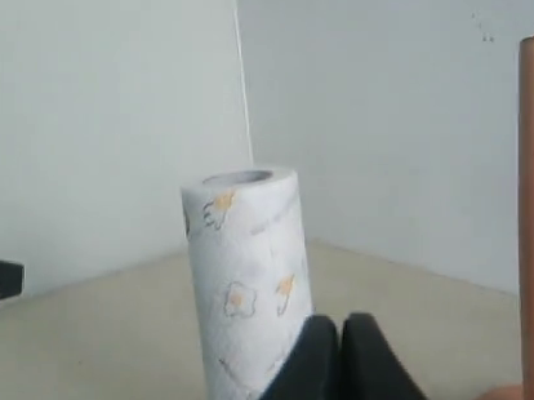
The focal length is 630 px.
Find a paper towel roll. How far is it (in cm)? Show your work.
Pixel: (241, 216)
Edges: (198, 310), (309, 297)
Apparent span = √((309 − 198)² + (310 − 297)²) = 112 px
Real span ≈ 7.8 cm
Depth = focal length × real span ÷ apparent span = 630 × 7.8 ÷ 112 = 43.9 cm
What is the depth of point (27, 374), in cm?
72.5
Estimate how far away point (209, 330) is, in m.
0.434
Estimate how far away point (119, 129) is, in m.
0.994
